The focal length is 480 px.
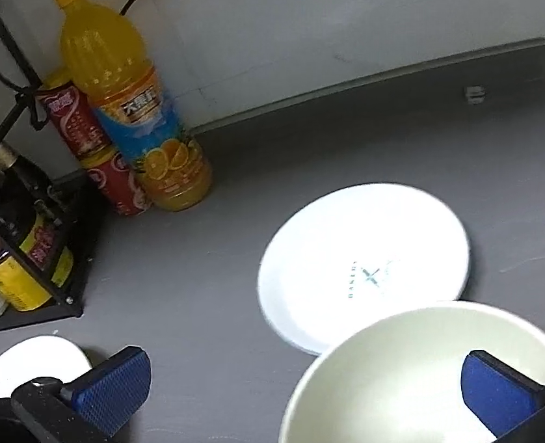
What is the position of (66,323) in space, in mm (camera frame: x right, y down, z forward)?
(-226, 109, 485)

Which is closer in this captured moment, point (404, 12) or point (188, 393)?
point (188, 393)

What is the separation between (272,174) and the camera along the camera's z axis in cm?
52.9

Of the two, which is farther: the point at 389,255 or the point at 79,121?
the point at 79,121

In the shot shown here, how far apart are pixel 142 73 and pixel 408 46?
10.97 inches

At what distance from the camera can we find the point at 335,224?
41.5cm

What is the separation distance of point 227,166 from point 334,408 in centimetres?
37.6

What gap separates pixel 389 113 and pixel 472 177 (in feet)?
0.470

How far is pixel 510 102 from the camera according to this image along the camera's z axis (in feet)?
1.549

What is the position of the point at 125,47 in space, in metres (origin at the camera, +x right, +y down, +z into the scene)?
(-0.140, -0.163, 0.420)

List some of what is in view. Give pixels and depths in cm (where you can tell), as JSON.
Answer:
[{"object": "smaller white plate", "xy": [366, 262], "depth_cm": 39.2}, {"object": "cream bowl", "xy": [395, 405], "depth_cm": 25.6}, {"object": "large plate", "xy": [31, 366]}]

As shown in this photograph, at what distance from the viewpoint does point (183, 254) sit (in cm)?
49.1

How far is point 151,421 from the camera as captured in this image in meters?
0.366

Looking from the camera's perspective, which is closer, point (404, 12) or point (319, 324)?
point (319, 324)

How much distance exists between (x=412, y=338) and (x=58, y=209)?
45.3cm

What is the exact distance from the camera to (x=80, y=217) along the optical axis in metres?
0.559

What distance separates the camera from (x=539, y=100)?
18.01 inches

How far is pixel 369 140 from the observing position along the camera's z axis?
509 mm
